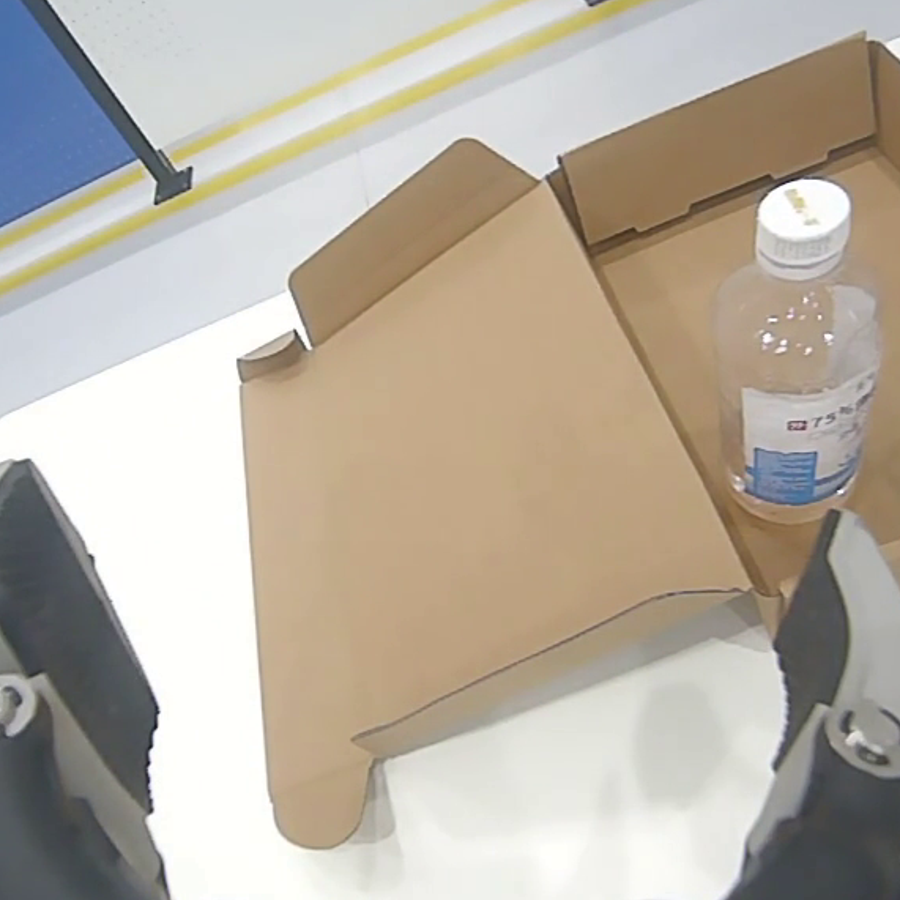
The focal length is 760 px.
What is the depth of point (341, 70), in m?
2.33
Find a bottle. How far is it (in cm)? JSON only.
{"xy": [798, 316], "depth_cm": 27.8}
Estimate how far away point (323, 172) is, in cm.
214.7
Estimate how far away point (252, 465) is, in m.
0.53
